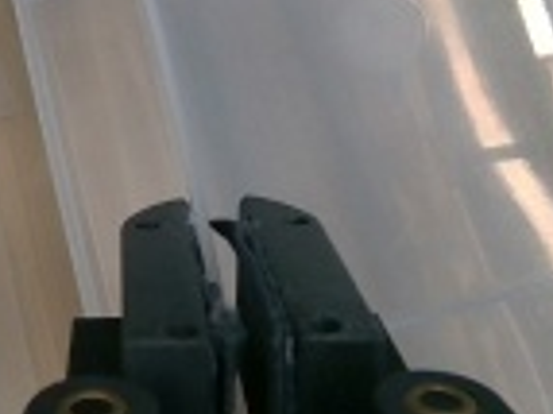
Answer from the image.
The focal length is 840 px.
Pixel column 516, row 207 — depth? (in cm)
The camera is 29.3cm from pixel column 516, row 207.
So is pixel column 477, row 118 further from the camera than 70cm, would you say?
no
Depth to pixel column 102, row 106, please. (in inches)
It's roughly 11.3in from the lens.
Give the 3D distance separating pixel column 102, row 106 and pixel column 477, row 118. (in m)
0.129m or so.
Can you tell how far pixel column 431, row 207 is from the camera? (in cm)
Maybe 29.0cm.
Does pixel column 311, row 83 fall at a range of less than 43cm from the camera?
yes
